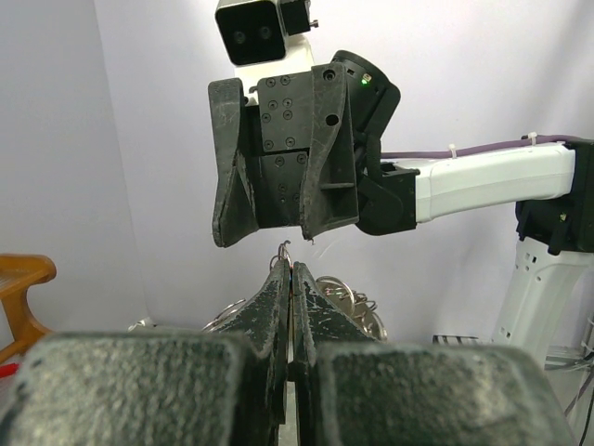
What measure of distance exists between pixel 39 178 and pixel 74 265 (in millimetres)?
182

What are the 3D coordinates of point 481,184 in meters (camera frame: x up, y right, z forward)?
(0.040, 0.183, 0.357)

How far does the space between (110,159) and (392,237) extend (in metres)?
0.63

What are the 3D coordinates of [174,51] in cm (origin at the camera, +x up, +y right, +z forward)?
(35.0, -24.6, 72.6)

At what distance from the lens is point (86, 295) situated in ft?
2.46

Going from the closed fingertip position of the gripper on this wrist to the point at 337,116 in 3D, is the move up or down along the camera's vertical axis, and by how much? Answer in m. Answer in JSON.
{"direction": "up", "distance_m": 0.083}

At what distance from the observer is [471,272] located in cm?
75.2

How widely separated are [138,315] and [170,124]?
487 millimetres

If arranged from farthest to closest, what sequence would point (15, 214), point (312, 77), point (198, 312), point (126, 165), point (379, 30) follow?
1. point (198, 312)
2. point (126, 165)
3. point (379, 30)
4. point (15, 214)
5. point (312, 77)

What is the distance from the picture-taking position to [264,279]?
0.85m

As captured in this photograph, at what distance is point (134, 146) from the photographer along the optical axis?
808mm

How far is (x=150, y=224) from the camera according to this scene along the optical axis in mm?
863

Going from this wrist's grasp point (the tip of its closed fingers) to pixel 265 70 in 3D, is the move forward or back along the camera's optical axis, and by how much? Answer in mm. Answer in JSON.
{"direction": "forward", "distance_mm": 108}

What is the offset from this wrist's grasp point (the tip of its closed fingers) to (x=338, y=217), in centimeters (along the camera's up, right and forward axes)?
(2.3, 2.4, 7.1)

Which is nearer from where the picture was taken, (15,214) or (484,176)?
(484,176)

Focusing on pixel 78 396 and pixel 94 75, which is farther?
pixel 94 75

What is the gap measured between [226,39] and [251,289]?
0.68 metres

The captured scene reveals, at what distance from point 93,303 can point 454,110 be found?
822 mm

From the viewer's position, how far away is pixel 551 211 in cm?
39.6

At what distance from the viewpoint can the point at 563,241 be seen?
1.276 ft

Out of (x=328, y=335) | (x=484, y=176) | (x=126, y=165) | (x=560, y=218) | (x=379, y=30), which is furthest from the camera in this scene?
(x=126, y=165)

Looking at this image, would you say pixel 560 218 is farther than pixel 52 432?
Yes

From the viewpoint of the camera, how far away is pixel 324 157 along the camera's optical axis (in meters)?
0.20

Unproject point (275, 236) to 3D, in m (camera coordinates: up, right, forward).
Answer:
(-0.024, -0.047, 0.810)

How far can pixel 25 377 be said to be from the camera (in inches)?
1.26

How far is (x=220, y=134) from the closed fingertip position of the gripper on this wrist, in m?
0.12

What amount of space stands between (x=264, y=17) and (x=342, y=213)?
136mm
